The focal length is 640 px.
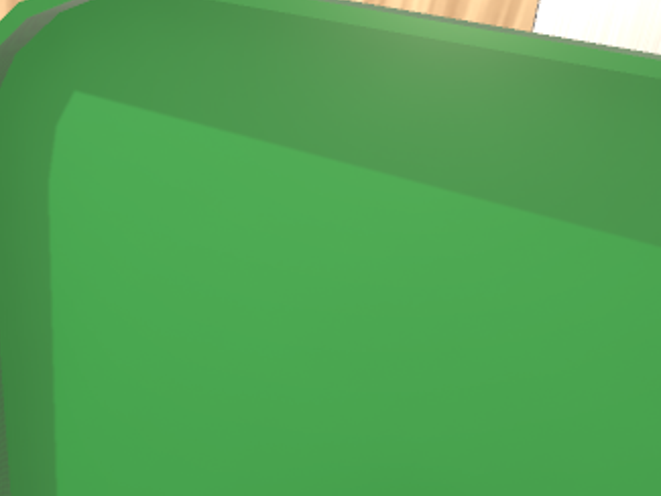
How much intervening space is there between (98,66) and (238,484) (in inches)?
3.86

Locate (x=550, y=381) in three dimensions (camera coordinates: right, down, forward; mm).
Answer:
(45, 27, 132)

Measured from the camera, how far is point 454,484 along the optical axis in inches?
5.70

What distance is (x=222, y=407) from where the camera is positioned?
14.0 centimetres

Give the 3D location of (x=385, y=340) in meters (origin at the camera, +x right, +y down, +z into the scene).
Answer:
(0.011, 0.019, 0.131)

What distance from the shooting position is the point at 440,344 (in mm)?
131

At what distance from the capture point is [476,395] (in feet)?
0.44

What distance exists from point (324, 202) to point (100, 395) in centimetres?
7.0

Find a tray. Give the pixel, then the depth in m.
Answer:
[375,334], 0.131 m

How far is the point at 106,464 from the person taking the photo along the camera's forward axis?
0.15 metres

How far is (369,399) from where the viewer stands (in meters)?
0.14

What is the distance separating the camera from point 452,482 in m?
0.14

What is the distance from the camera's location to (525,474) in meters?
0.14
